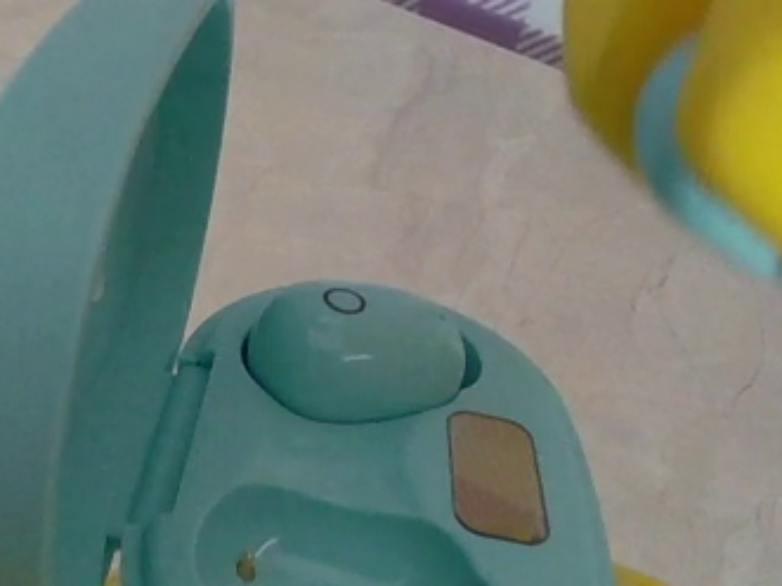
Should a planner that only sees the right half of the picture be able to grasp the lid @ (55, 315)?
No
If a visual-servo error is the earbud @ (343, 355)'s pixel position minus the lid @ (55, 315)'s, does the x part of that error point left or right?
Right
